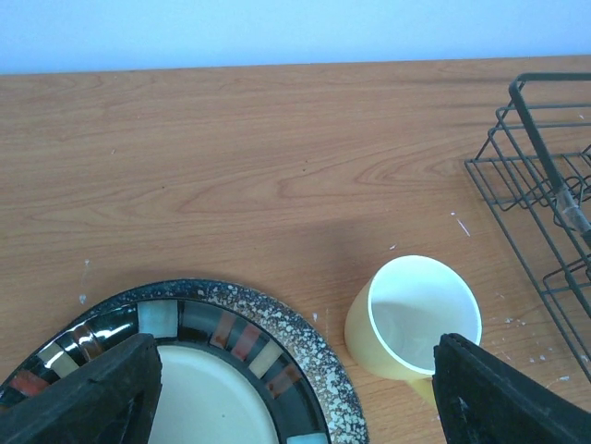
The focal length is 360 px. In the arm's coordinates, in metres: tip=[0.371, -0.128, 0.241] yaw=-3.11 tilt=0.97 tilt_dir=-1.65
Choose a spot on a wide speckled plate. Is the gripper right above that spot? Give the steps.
Wide speckled plate: pixel (231, 321)
Where the gripper would land: (257, 403)
Offset right in the picture ~ -0.021 m
Offset up in the picture ~ 0.052 m
Picture right, in the arm's axes = (cos(yaw), sin(yaw)) = (cos(-3.11), sin(-3.11)) = (-1.000, -0.032)
Picture up, in the arm's axes = (-sin(yaw), cos(yaw)) = (0.032, -1.000)
Move = offset right * picture right + offset up * picture up = -0.021 * (-1.000, -0.032) + 0.052 * (0.032, -1.000) = (0.023, -0.051) m
Target = tip + move = (0.371, -0.128) + (0.023, -0.051) = (0.394, -0.179) m
Length of the move = sqrt(0.023**2 + (-0.051)**2) = 0.056 m
Lined up (within 0.02 m)? 0.056 >= 0.02, so no
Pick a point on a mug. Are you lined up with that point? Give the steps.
Mug: pixel (416, 301)
Where the gripper would land: (257, 403)
Offset right in the picture ~ 0.131 m
Offset up in the picture ~ 0.081 m
Picture right, in the arm's axes = (cos(yaw), sin(yaw)) = (cos(-3.11), sin(-3.11)) = (-1.000, -0.032)
Picture up, in the arm's axes = (-sin(yaw), cos(yaw)) = (0.032, -1.000)
Move = offset right * picture right + offset up * picture up = 0.131 * (-1.000, -0.032) + 0.081 * (0.032, -1.000) = (-0.128, -0.085) m
Target = tip + move = (0.371, -0.128) + (-0.128, -0.085) = (0.243, -0.213) m
Length of the move = sqrt((-0.128)**2 + (-0.085)**2) = 0.154 m
Lined up (within 0.02 m)? 0.154 >= 0.02, so no
